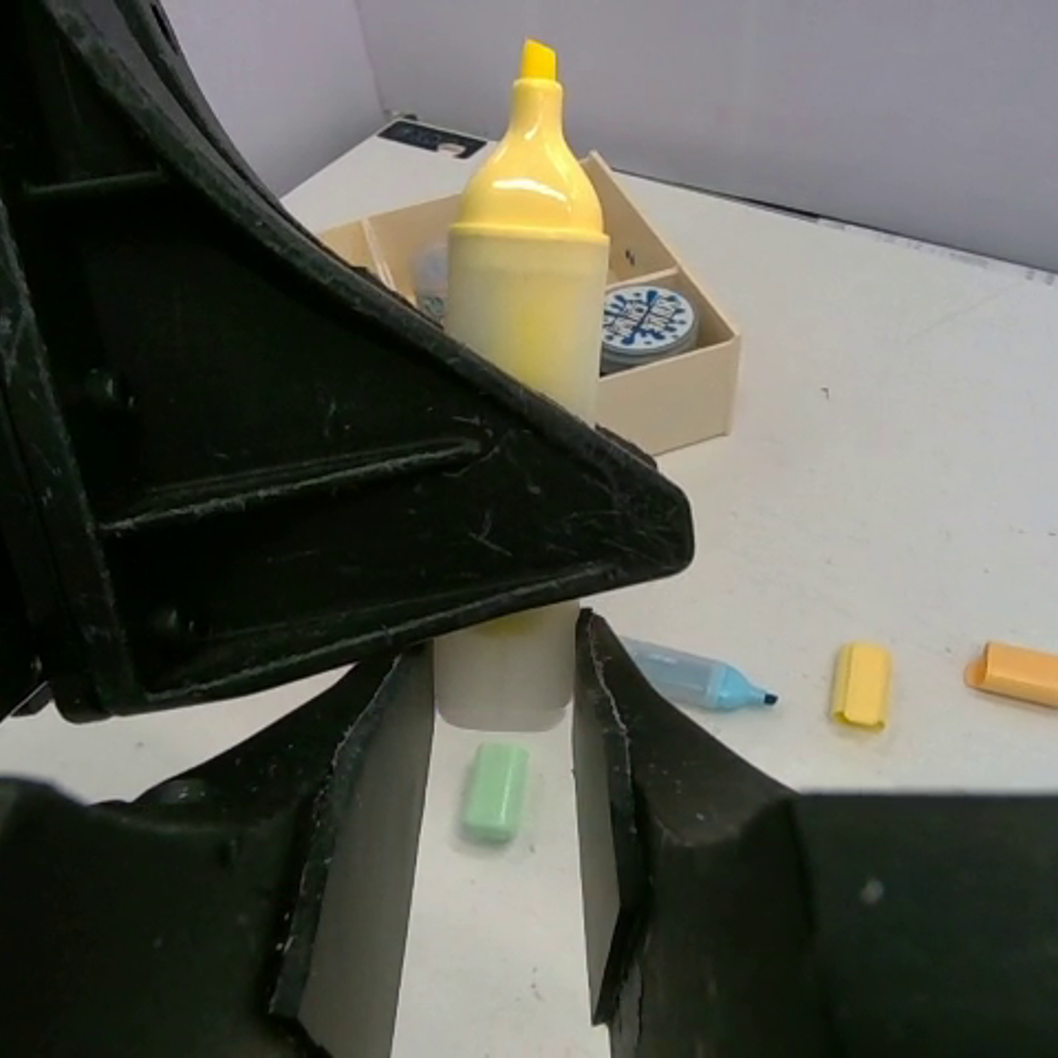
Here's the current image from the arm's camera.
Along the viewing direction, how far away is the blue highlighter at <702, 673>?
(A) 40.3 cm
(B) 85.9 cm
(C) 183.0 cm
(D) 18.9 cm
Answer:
A
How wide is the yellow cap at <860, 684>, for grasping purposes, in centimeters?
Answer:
2.4 cm.
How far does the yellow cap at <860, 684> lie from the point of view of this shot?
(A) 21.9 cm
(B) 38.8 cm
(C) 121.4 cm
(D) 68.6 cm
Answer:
B
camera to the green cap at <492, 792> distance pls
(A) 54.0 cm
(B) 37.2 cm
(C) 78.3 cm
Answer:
B
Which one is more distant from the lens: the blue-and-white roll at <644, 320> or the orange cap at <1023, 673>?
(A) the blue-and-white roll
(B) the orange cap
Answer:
A
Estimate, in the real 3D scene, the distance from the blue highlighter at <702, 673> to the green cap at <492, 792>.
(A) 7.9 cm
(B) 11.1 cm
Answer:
B
